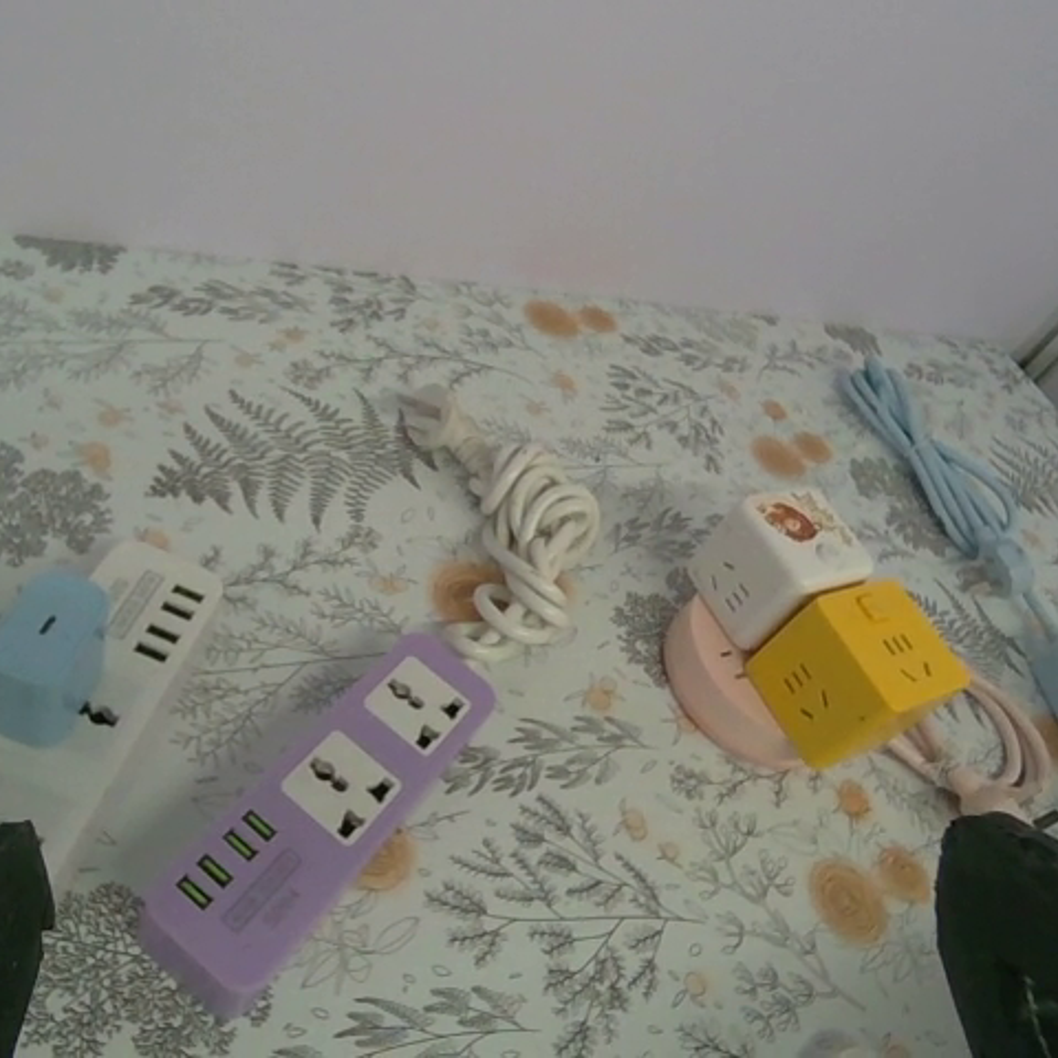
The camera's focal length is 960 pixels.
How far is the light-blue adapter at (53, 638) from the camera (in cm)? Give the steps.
Physical size ≈ 5.8 cm
Edge pixels: (9, 737), (82, 576)
Size in pixels = √((82 - 9)² + (737 - 576)²) = 177 px
Distance from the camera = focal length × physical size / size in pixels = 960 × 5.8 / 177 = 31.5 cm
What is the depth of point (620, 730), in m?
0.45
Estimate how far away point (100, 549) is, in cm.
41.9
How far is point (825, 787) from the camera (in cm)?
47.0
